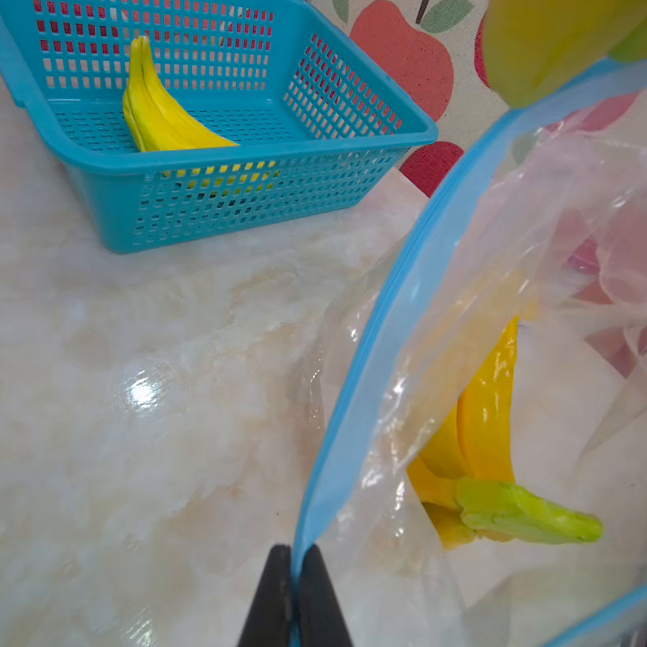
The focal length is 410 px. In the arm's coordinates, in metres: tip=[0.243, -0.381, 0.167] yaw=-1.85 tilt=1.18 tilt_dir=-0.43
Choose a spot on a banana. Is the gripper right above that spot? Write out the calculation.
Banana: at (164, 128)
Going straight down, the gripper lands at: (199, 632)
Error right in the picture: about -0.089 m
Error up in the picture: about 0.350 m
Picture right, in the arm's axes = (cos(yaw), sin(yaw)) = (cos(-1.85), sin(-1.85)) = (-0.276, -0.961)
Picture up, in the arm's axes = (-sin(yaw), cos(yaw)) = (0.961, -0.276)
Move = error right * picture right + error up * picture up = -0.089 * (-0.276, -0.961) + 0.350 * (0.961, -0.276) = (0.361, -0.011) m
Goal = tip + move = (0.243, -0.381) + (0.361, -0.011) = (0.604, -0.392) m
Length of the move = sqrt(0.361^2 + (-0.011)^2) = 0.361 m
Lined up (within 0.02 m)? 0.361 >= 0.02, so no
